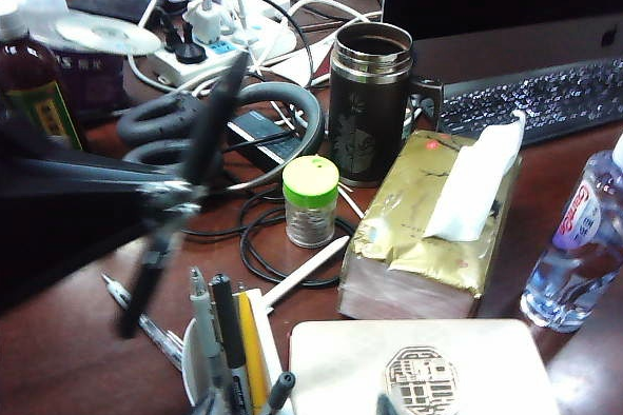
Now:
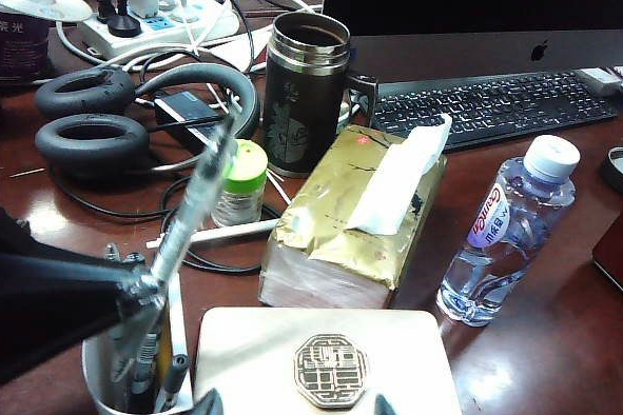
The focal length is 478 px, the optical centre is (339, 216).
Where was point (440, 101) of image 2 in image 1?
[505, 98]
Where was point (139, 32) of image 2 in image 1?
[204, 57]
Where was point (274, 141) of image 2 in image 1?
[341, 153]
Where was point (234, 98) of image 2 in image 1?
[298, 113]
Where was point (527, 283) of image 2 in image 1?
[619, 285]
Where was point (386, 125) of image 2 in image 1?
[451, 127]
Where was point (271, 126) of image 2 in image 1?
[337, 138]
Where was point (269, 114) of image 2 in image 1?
[335, 126]
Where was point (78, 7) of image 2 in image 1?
[148, 40]
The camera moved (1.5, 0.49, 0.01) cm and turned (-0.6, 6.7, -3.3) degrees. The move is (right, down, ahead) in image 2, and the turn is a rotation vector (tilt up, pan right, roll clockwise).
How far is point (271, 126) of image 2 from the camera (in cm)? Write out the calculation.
Same point in image 1: (337, 138)
Lens distortion: small
Corrected for the turn = (337, 138) rotated by (0.6, -6.7, 3.3) degrees = (285, 131)
Parallax in x = 285 - 271 = 14 px
Pixels from centre = 285 - 339 = -54 px
Depth = (focal length × move right - pixels from centre × move ahead) / parallax = (478 × 1.5 - (-54) × 0.01) / 14 = (717 - (-0.54)) / 14 = 717.54 / 14 = 51.3 cm
